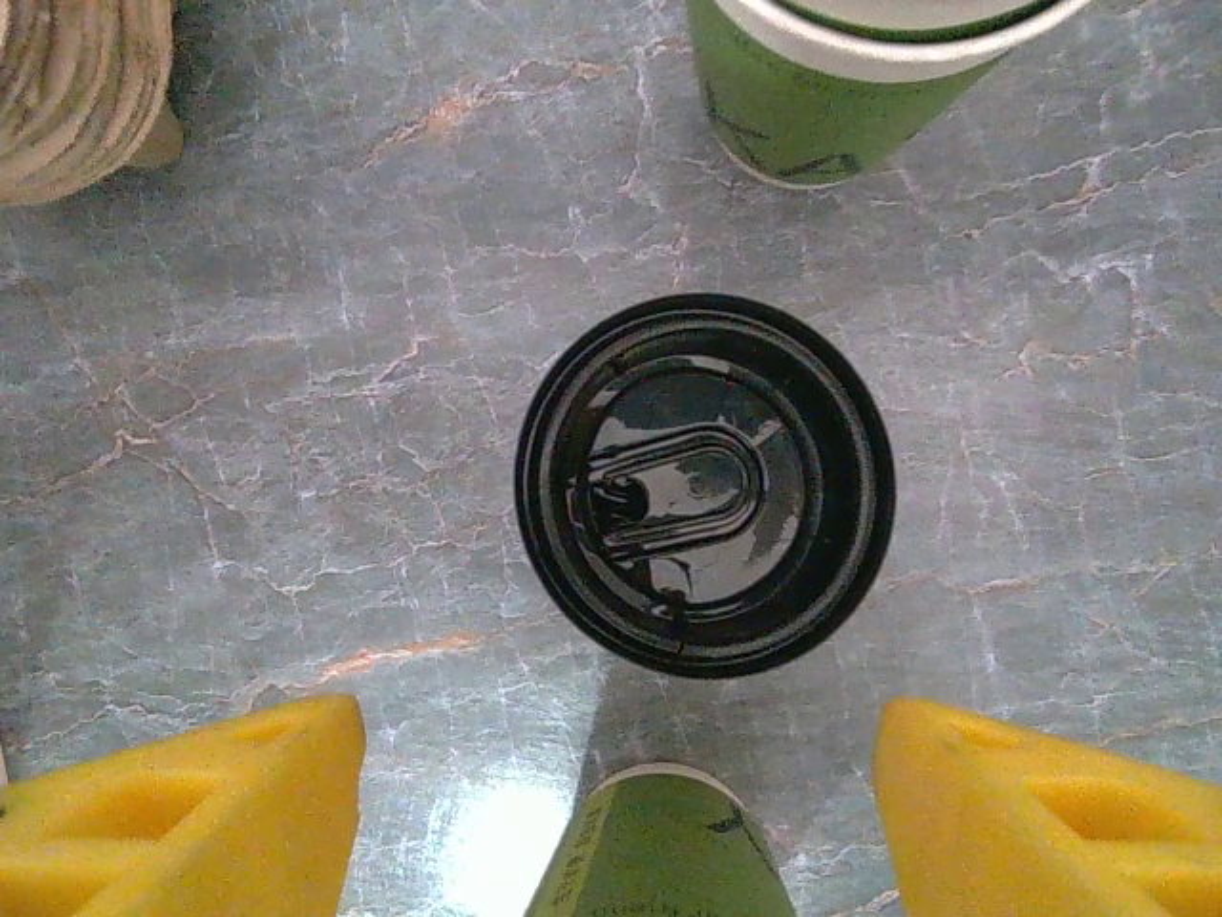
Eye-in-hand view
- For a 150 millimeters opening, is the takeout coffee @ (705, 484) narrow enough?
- Yes.
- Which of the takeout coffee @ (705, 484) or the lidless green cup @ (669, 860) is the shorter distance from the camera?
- The lidless green cup.
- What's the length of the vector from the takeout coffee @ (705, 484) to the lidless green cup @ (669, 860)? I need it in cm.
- 8.8 centimeters.
